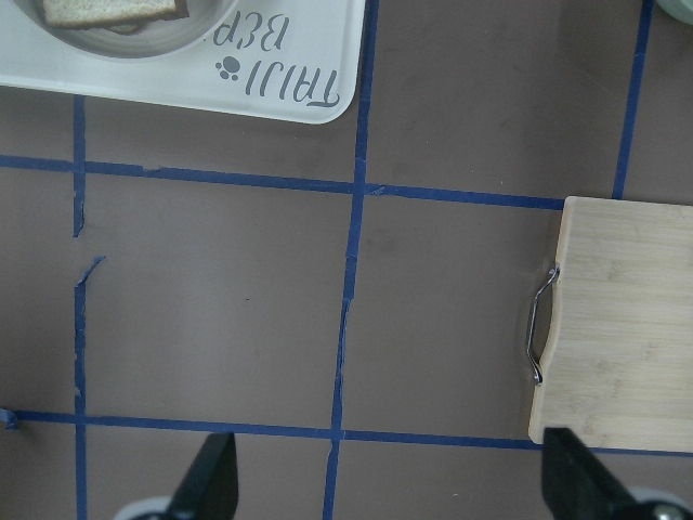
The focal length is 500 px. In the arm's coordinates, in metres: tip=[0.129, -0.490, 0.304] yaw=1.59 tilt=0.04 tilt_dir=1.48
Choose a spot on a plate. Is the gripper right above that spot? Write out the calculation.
Plate: at (162, 37)
Where the gripper would land: (350, 284)
Error right in the picture ≈ -0.152 m
Error up in the picture ≈ 0.217 m
Picture right, in the arm's axes = (cos(yaw), sin(yaw)) = (cos(1.59), sin(1.59)) = (-0.019, 1.000)
Picture up, in the arm's axes = (-sin(yaw), cos(yaw)) = (-1.000, -0.019)
Move = error right × picture right + error up × picture up = -0.152 × (-0.019, 1.000) + 0.217 × (-1.000, -0.019) = (-0.214, -0.156) m
New position = tip + move = (0.129, -0.490) + (-0.214, -0.156) = (-0.085, -0.646) m
Distance to move = √((-0.214)² + (-0.156)²) = 0.265 m
Lined up (within 0.02 m)? 0.265 ≥ 0.02, so no
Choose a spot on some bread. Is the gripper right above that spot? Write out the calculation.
Bread: at (126, 15)
Where the gripper would land: (350, 284)
Error right in the picture ≈ -0.169 m
Error up in the picture ≈ 0.223 m
Picture right, in the arm's axes = (cos(yaw), sin(yaw)) = (cos(1.59), sin(1.59)) = (-0.019, 1.000)
Picture up, in the arm's axes = (-sin(yaw), cos(yaw)) = (-1.000, -0.019)
Move = error right × picture right + error up × picture up = -0.169 × (-0.019, 1.000) + 0.223 × (-1.000, -0.019) = (-0.220, -0.173) m
New position = tip + move = (0.129, -0.490) + (-0.220, -0.173) = (-0.091, -0.663) m
Distance to move = √((-0.220)² + (-0.173)²) = 0.280 m
Lined up (within 0.02 m)? 0.280 ≥ 0.02, so no
